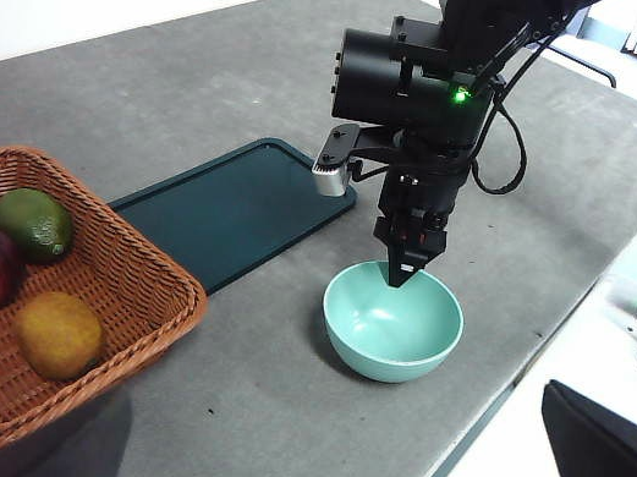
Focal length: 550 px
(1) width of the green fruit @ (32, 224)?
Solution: 1.9 inches
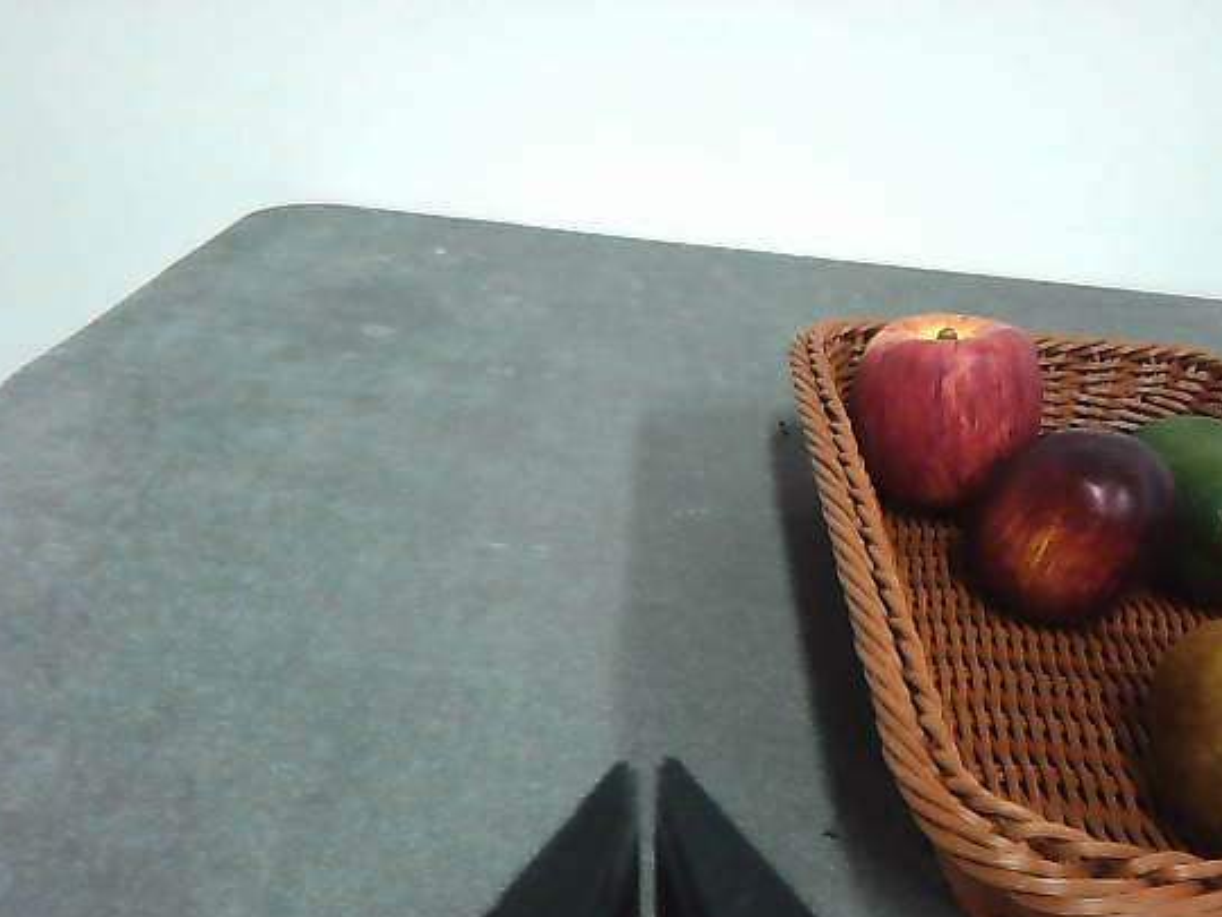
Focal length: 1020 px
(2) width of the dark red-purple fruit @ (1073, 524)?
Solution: 2.2 inches
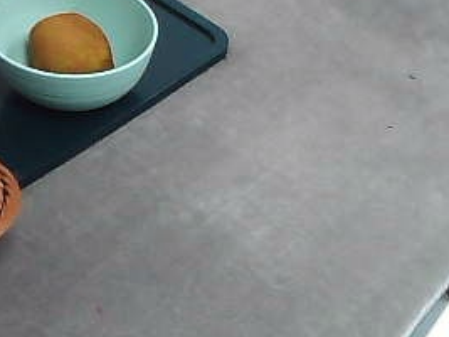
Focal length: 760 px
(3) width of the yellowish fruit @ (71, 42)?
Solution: 2.2 inches
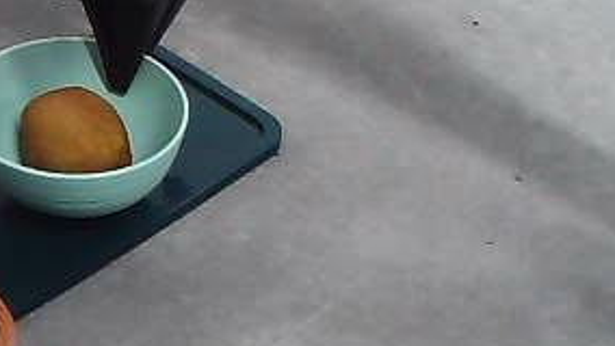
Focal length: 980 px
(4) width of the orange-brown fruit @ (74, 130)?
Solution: 2.2 inches
